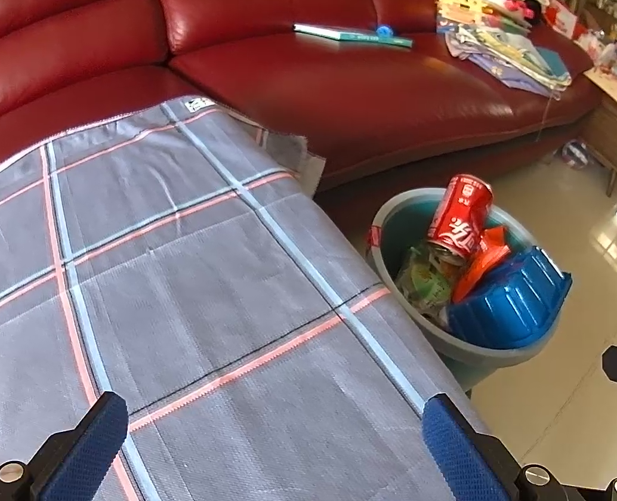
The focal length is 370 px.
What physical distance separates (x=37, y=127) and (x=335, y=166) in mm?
573

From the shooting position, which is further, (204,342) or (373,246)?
(373,246)

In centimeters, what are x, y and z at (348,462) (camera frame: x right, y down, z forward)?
(2.4, 11.6, 17.8)

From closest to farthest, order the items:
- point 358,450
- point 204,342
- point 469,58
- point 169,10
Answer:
point 358,450
point 204,342
point 169,10
point 469,58

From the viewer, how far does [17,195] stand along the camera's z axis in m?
0.316

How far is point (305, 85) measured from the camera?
2.151 ft

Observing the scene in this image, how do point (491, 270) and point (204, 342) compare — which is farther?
point (491, 270)

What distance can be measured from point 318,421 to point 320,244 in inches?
5.35

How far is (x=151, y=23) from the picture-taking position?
2.498ft

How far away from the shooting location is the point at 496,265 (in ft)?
1.223

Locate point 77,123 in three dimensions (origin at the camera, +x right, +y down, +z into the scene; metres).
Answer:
(-0.408, -0.246, 0.544)

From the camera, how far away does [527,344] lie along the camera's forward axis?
28.3cm

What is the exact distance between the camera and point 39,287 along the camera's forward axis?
23.7cm

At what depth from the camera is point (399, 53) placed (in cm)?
84.8

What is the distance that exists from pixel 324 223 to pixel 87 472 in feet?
0.842

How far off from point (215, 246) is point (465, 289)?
25.9cm

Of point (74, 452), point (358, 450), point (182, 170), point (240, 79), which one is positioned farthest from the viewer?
point (240, 79)

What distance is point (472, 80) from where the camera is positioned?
82.7 cm

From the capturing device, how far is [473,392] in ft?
2.322

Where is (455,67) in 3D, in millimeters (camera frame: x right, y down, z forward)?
(416, -520, 880)

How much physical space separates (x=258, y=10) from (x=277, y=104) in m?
0.521

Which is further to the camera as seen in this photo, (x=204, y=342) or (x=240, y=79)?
(x=240, y=79)

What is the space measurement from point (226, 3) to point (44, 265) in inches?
35.43
